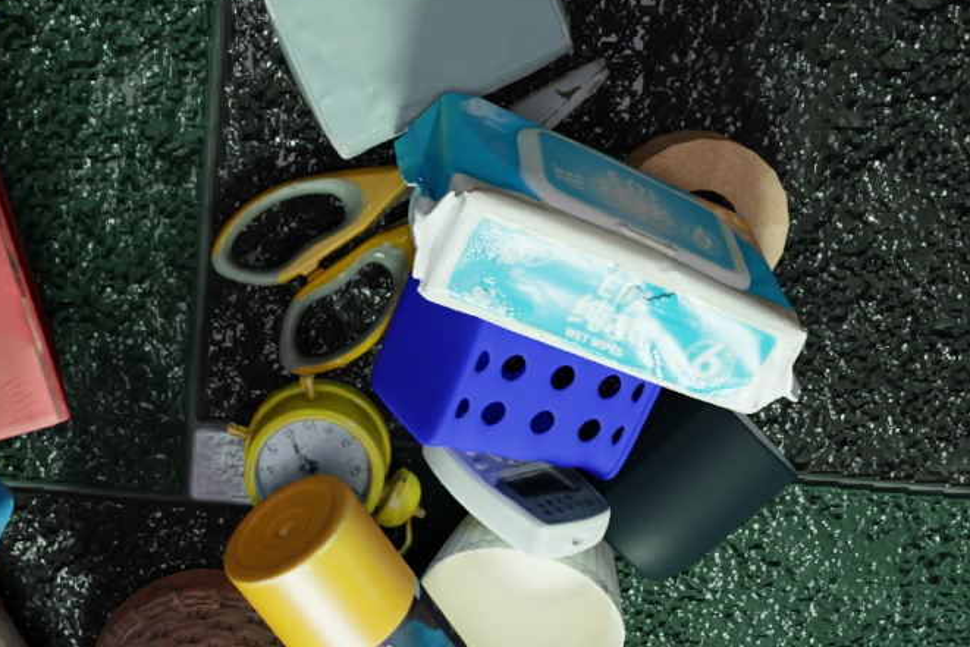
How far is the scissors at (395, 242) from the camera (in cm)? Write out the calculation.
Edges: (271, 285), (600, 59)
Physical span across the view ≈ 20.5 cm
Span in the image = √((600 − 271)² + (285 − 59)²) = 399 px
Focal length ≈ 1350 px
Distance from the camera = focal length × physical span / span in the image = 1350 × 20.5 / 399 = 69.4 cm
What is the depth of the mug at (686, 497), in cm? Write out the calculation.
Edges: (612, 546), (747, 418)
Physical span across the view ≈ 10.2 cm
Span in the image = √((747 − 612)² + (546 − 418)²) = 186 px
Distance from the camera = focal length × physical span / span in the image = 1350 × 10.2 / 186 = 74.0 cm
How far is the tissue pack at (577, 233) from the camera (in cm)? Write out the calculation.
Edges: (408, 181), (805, 334)
Physical span across the view ≈ 19.9 cm
Span in the image = √((805 − 408)² + (334 − 181)²) = 425 px
Distance from the camera = focal length × physical span / span in the image = 1350 × 19.9 / 425 = 63.2 cm
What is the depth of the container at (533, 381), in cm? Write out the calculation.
Edges: (380, 347), (628, 453)
Physical span across the view ≈ 13.7 cm
Span in the image = √((628 − 380)² + (453 − 347)²) = 270 px
Distance from the camera = focal length × physical span / span in the image = 1350 × 13.7 / 270 = 68.5 cm
